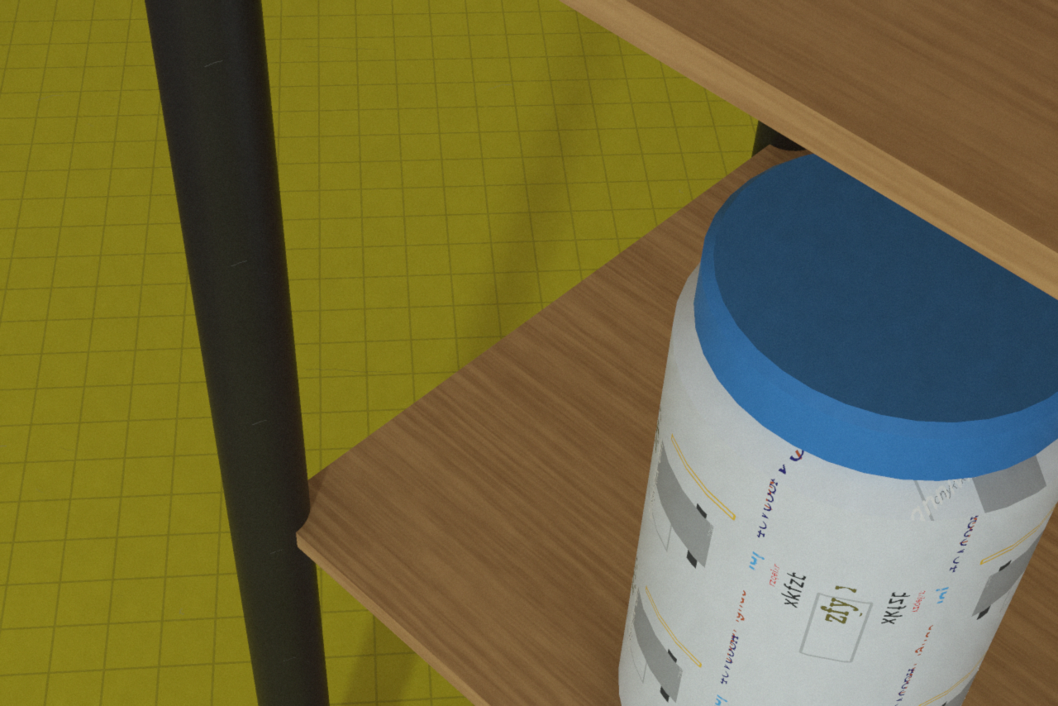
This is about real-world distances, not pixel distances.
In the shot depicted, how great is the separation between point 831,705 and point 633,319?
181mm

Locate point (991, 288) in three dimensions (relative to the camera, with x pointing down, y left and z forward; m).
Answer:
(-0.011, -0.082, 0.285)

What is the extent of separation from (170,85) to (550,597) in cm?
17.0

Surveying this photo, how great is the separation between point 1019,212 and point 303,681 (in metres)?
0.326

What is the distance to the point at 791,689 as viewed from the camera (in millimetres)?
320

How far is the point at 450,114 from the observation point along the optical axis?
88.6 cm

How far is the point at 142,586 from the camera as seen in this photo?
672 mm

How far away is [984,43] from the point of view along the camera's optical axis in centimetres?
22.1

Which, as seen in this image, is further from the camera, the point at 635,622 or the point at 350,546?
the point at 350,546

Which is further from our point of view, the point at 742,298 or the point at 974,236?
the point at 742,298

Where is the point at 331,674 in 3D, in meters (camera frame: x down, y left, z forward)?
(0.129, 0.079, 0.648)

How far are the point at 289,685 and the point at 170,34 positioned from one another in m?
0.233

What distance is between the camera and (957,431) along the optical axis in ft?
0.866

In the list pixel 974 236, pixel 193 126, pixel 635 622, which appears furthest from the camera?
pixel 635 622

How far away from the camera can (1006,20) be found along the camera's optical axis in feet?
0.736

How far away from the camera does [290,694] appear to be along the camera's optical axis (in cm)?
47.8

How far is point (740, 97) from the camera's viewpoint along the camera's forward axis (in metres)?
0.218
